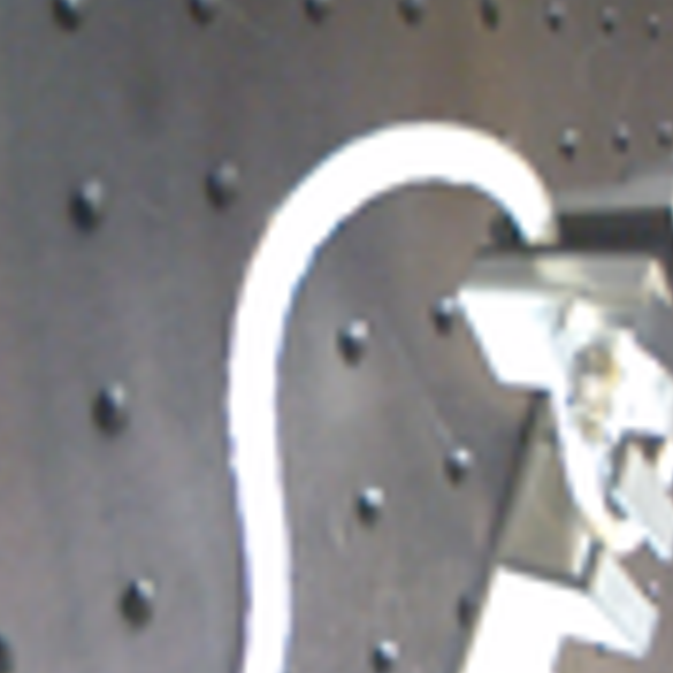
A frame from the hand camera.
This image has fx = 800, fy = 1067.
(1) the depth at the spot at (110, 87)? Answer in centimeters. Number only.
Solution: 12.1
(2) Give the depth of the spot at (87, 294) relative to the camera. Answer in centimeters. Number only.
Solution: 11.9
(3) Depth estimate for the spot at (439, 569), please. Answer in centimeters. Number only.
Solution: 16.2
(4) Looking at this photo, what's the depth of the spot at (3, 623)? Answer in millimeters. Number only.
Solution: 111
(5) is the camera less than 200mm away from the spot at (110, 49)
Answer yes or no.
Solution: Yes.
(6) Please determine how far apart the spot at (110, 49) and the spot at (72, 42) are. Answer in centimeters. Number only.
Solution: 0.6
